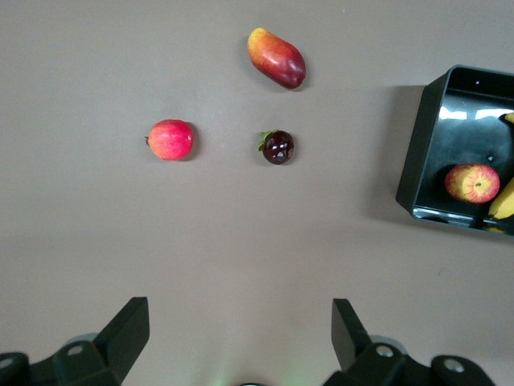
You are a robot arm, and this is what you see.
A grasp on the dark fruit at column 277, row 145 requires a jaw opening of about six centimetres.
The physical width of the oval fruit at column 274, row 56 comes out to six centimetres.
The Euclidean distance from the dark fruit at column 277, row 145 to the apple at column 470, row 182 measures thirty-three centimetres.
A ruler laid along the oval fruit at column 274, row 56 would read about twelve centimetres.
